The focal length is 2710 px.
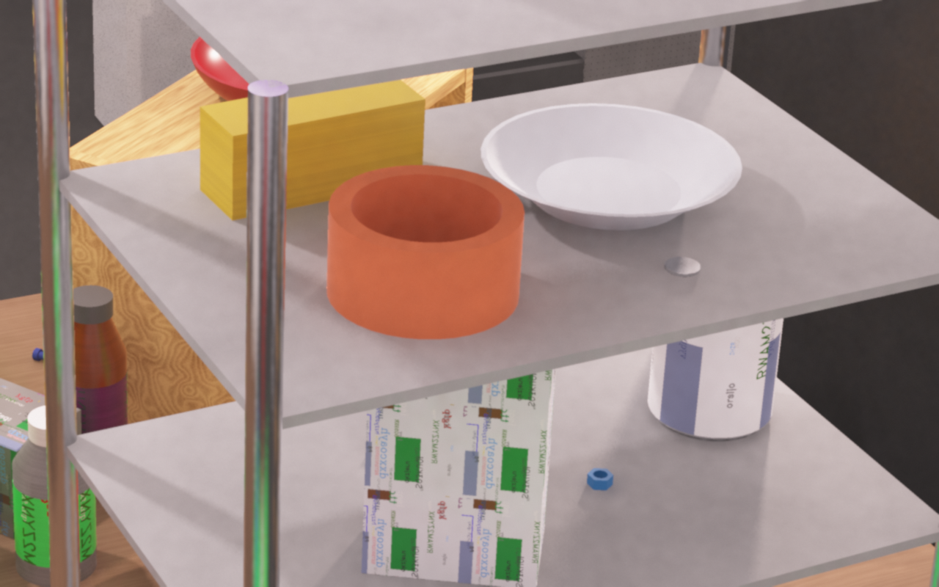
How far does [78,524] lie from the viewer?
1.580m

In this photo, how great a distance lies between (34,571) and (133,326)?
0.202m

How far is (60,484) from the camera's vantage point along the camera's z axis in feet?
5.114

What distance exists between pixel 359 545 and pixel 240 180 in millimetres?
210

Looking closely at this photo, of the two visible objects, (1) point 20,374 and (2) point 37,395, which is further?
(1) point 20,374

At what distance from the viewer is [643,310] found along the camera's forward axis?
1369mm

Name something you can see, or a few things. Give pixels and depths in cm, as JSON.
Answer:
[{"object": "plate", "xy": [611, 163], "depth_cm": 150.9}]

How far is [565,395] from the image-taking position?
1.624 m

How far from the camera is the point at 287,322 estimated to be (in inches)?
52.77

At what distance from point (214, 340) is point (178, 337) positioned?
0.514 m

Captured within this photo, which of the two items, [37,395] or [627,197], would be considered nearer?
[627,197]

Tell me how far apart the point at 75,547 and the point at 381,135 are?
32.1 cm

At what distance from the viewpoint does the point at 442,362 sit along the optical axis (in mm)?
1313

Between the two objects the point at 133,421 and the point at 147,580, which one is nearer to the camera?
the point at 147,580

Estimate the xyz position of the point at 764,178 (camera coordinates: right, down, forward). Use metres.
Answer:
(0.165, -0.064, 1.511)

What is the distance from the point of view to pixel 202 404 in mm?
1845

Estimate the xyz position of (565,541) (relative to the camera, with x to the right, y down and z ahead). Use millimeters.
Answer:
(53, 136, 1486)

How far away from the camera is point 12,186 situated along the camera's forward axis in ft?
13.376
